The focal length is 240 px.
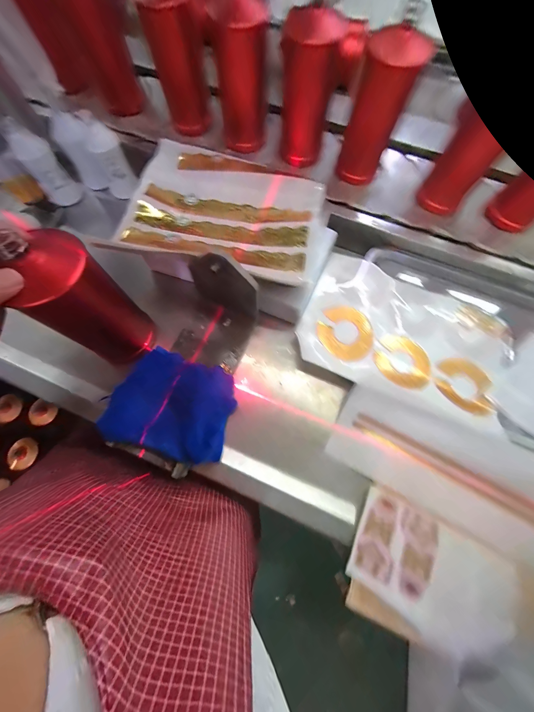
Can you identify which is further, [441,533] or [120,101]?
[120,101]

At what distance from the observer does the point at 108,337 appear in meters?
0.363

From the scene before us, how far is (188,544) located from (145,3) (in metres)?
0.711

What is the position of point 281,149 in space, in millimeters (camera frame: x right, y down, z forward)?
(27, -392, 451)

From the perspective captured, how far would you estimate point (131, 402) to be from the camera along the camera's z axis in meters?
0.308

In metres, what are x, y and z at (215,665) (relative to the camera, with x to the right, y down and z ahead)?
(-0.030, 0.182, 0.140)

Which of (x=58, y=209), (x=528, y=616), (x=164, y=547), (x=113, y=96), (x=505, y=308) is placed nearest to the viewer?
(x=164, y=547)

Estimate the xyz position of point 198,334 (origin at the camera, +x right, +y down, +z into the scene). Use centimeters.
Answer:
(-10.5, -3.3, 36.7)

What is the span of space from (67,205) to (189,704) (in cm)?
67.7

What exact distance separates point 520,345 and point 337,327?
0.304 metres

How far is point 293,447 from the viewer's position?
0.350 metres

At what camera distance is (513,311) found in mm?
412

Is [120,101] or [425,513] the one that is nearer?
[425,513]

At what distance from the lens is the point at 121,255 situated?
14.39 inches

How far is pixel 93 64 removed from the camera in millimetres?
443

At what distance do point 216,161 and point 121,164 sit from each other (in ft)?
0.569

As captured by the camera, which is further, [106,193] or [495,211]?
[106,193]

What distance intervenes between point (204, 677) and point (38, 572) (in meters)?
0.114

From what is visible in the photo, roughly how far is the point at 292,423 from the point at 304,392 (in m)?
0.050

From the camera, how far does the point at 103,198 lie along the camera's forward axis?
0.475 metres

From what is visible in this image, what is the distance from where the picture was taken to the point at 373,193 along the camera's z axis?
17.78 inches

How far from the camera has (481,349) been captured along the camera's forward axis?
1.231 feet

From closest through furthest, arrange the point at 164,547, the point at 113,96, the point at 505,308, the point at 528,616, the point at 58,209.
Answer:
the point at 164,547 → the point at 528,616 → the point at 505,308 → the point at 58,209 → the point at 113,96
